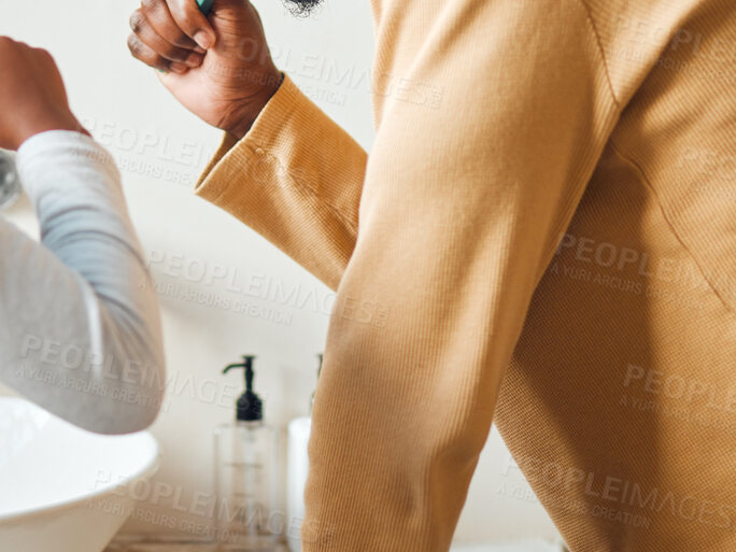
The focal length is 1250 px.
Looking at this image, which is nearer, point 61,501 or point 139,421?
point 139,421

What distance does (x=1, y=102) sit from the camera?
0.71 m

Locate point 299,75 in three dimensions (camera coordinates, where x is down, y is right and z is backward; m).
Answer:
(-0.23, -0.08, -1.41)

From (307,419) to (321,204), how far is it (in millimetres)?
485

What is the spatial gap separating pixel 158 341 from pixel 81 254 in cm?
6

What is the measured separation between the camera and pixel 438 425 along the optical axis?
69 centimetres

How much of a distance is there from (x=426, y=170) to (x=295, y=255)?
15.1 inches

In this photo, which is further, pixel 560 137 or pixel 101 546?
pixel 101 546

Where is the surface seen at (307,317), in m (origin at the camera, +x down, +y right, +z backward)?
(0.05, -0.07, -1.47)

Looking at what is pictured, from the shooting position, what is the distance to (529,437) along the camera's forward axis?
32.9 inches

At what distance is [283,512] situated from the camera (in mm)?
1455

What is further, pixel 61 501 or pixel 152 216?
pixel 152 216

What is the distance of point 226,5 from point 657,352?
0.49 meters

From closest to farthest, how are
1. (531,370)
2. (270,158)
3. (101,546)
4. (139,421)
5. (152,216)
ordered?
(139,421) → (531,370) → (270,158) → (101,546) → (152,216)

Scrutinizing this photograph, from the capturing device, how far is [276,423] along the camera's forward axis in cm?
148

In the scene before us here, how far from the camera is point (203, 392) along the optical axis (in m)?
1.48

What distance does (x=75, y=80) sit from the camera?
1430 millimetres

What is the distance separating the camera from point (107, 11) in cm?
142

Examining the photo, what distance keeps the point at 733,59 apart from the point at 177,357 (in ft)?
3.01

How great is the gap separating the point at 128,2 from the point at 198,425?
0.51 m

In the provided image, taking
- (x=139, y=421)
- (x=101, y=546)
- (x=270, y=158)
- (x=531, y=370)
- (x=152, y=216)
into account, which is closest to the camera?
(x=139, y=421)

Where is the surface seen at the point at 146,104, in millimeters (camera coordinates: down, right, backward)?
(-200, -258, -1431)

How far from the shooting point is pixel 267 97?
1.08m
